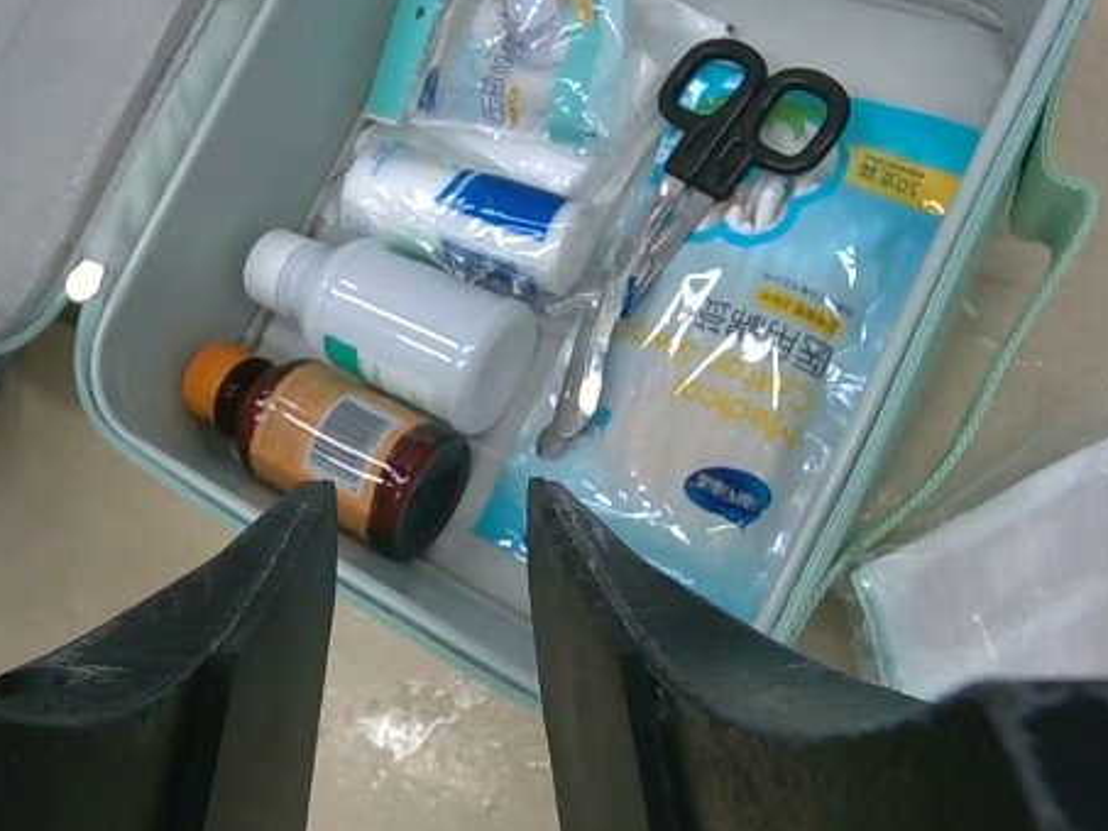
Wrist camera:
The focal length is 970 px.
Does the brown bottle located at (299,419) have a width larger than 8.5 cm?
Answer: No
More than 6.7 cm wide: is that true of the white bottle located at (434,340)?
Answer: No
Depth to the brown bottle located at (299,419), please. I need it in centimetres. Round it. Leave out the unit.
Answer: 30
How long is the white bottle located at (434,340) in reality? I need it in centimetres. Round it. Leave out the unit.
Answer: 10
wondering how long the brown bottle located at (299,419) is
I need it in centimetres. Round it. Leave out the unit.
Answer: 10
